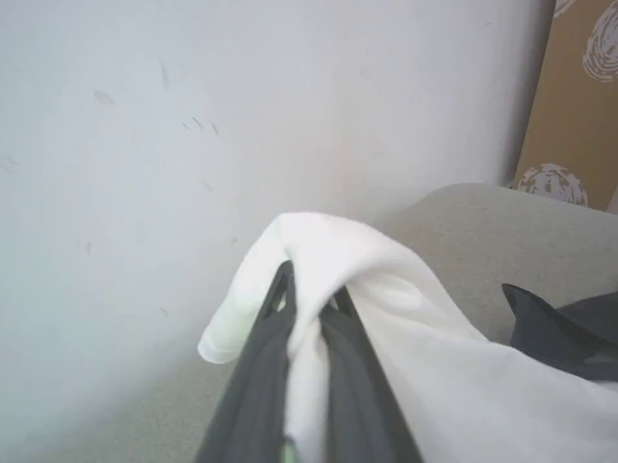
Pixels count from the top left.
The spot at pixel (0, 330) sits 32 centimeters from the camera.
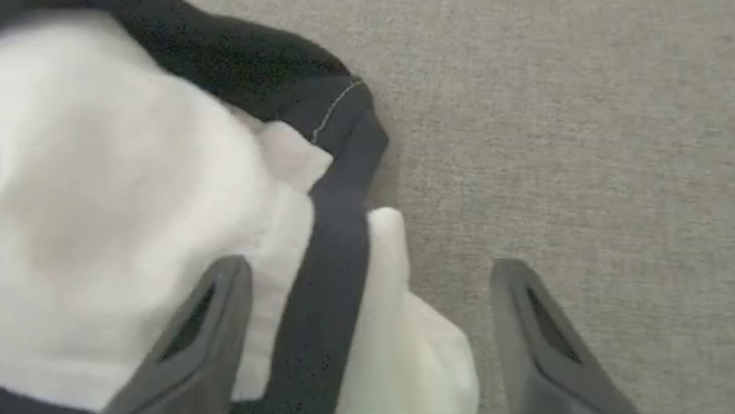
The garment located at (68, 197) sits 11 centimeters from the camera.
